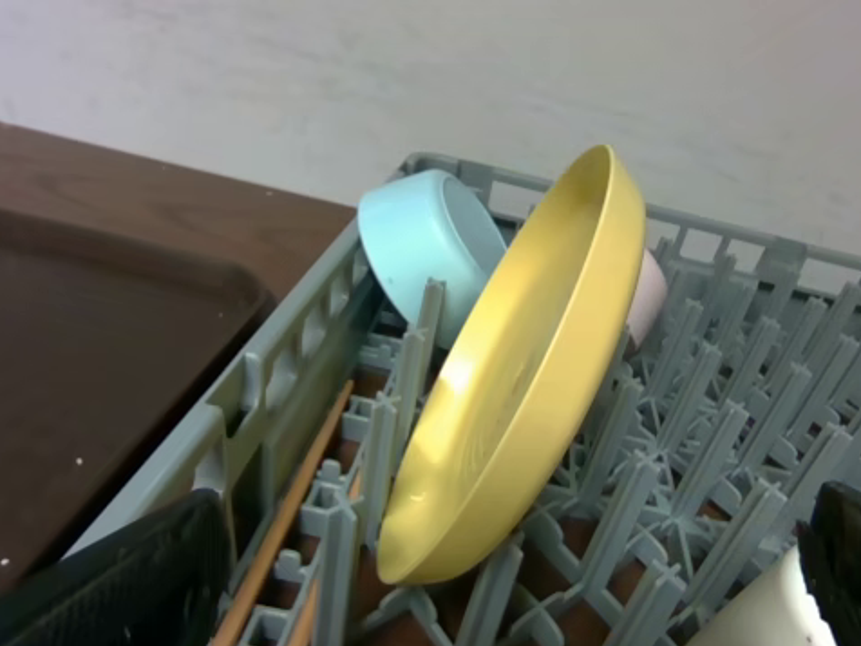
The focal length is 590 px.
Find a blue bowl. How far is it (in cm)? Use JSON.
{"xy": [429, 234], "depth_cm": 32.2}
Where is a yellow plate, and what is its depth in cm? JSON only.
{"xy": [489, 480], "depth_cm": 15.6}
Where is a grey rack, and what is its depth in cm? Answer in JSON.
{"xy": [798, 382], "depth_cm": 35.3}
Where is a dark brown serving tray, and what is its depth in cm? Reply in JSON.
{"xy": [91, 323], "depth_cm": 36.6}
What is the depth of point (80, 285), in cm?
39.6
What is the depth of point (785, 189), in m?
0.562
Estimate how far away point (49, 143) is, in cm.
57.9
